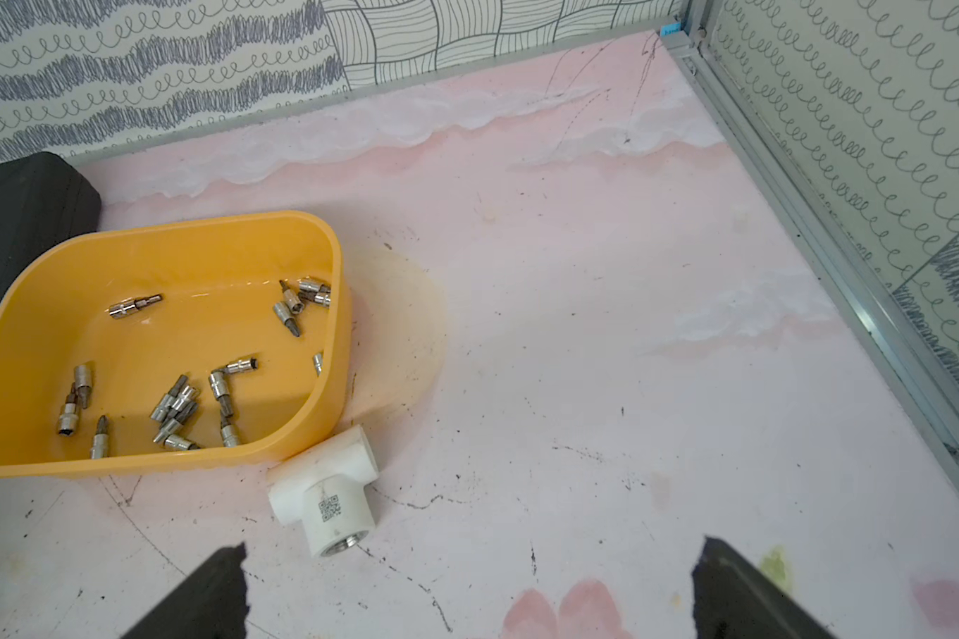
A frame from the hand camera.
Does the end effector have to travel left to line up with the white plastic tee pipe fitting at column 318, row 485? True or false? true
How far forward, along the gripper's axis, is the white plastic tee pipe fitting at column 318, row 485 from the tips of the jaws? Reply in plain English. Around 13.8 cm forward.
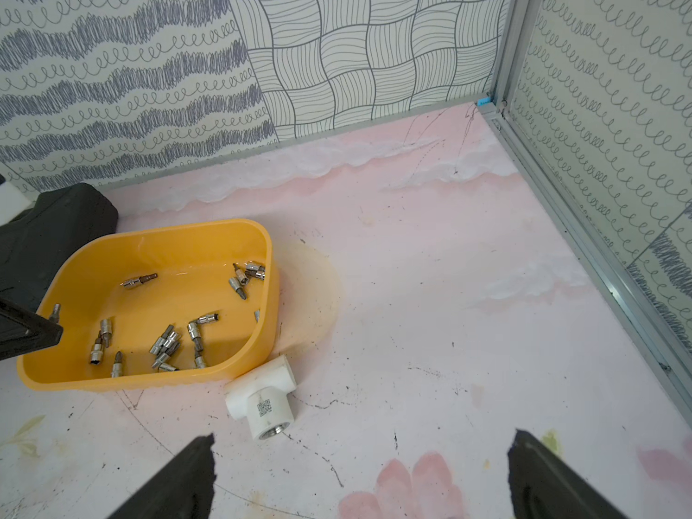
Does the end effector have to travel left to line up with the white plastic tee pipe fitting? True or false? true
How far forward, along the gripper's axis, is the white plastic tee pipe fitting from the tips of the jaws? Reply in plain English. Around 14.5 cm forward.
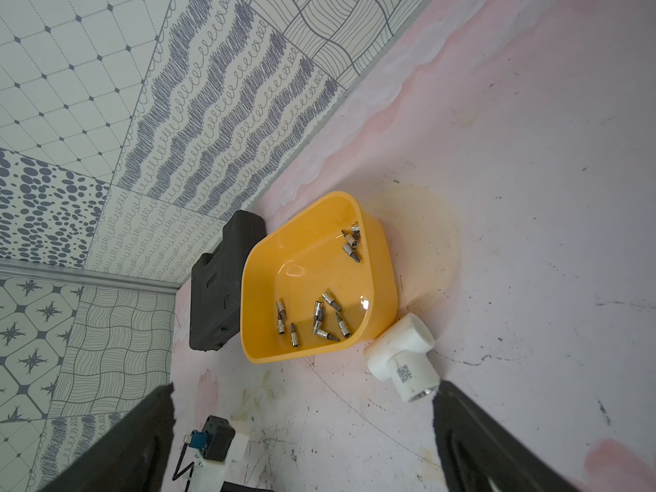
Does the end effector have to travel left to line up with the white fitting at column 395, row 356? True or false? false
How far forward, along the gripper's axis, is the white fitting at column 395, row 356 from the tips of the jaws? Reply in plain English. Around 11.8 cm forward.
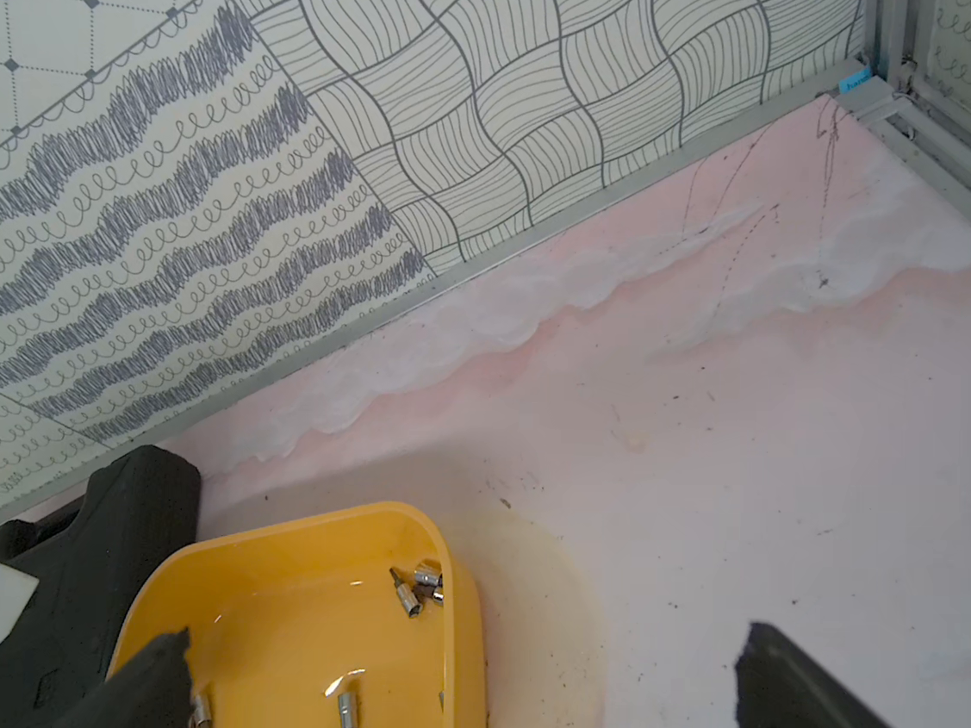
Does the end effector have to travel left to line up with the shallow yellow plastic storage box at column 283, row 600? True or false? true
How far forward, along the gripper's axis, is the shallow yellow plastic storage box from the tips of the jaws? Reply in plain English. Around 22.0 cm forward.
